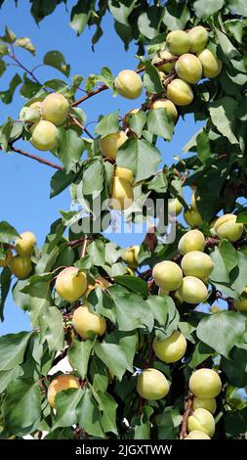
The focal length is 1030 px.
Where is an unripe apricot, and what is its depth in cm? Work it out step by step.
Location: (88, 323)
Edge pixels: (73, 314), (104, 332)
Span in pixels = sqrt((104 - 73)^2 + (332 - 314)^2) = 36 px
Real span: about 4.4 cm
Depth = focal length * real span / span in pixels = 1030 * 4.4 / 36 = 125.9 cm
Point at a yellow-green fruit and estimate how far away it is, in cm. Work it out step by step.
Location: (71, 284)
Edge pixels: (65, 299), (76, 268)
Span in pixels = sqrt((76 - 65)^2 + (299 - 268)^2) = 33 px
Real span: about 4.1 cm
Depth = focal length * real span / span in pixels = 1030 * 4.1 / 33 = 128.0 cm
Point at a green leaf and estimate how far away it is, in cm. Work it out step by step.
Location: (21, 405)
Edge pixels: (17, 434), (26, 378)
Span in pixels = sqrt((26 - 17)^2 + (434 - 378)^2) = 57 px
Real span: about 7.0 cm
Depth = focal length * real span / span in pixels = 1030 * 7.0 / 57 = 126.5 cm
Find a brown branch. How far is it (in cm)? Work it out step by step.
Location: (186, 416)
Edge pixels: (182, 438), (190, 393)
Span in pixels = sqrt((190 - 182)^2 + (438 - 393)^2) = 46 px
Real span: about 5.9 cm
Depth = focal length * real span / span in pixels = 1030 * 5.9 / 46 = 132.1 cm
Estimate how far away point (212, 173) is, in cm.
150.9
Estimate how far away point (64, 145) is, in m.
1.354
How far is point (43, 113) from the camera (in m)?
1.357
